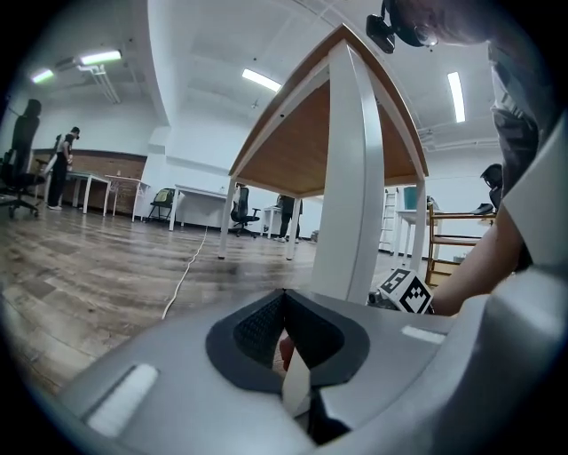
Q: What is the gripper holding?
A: It's unclear; something pale and reddish shows between the black jaws, but I can't tell whether it is being held.
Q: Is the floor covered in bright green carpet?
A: No, the floor has a greyish-brown wood-plank look.
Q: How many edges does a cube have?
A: Twelve edges
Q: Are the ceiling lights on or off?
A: They are on.
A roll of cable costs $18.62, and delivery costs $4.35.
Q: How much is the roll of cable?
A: The roll of cable costs $18.62.
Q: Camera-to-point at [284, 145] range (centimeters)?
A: 56cm
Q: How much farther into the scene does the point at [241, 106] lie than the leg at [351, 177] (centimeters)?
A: 234cm
